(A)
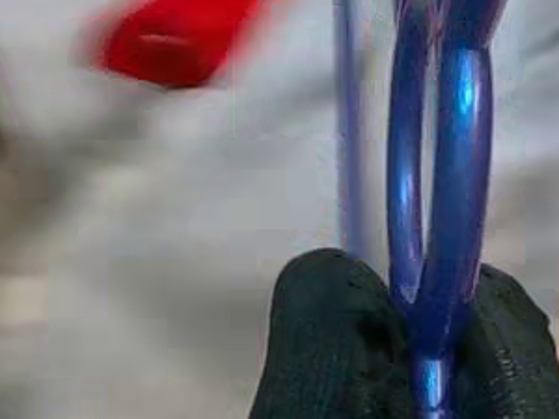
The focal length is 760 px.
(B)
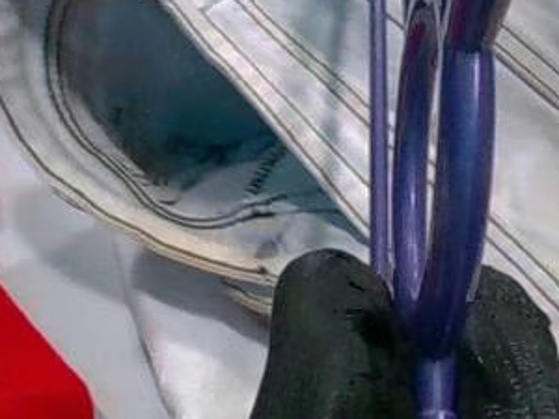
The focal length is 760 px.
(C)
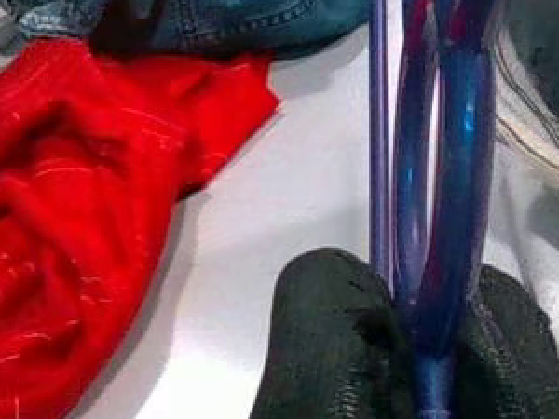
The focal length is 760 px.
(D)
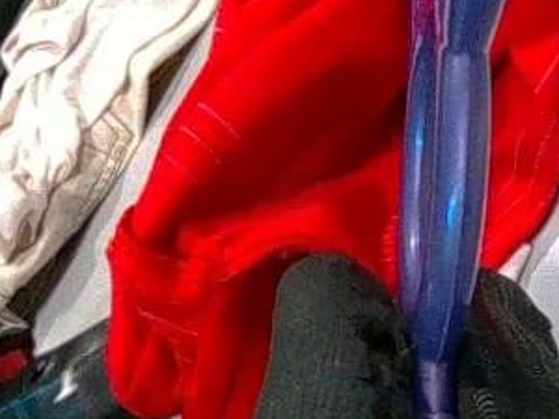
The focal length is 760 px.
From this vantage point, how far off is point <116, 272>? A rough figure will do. I'd say 189 mm.
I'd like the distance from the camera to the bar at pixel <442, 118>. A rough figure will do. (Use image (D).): Depth: 74 mm.
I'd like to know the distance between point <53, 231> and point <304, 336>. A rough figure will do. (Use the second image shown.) Around 322 mm.
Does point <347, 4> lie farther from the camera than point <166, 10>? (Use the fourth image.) no
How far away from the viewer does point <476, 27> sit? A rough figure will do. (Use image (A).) It's 70 mm away.
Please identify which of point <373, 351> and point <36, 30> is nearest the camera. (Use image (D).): Point <373, 351> sits closer.
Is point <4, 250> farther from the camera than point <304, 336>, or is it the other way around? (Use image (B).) Point <4, 250> lies farther out.
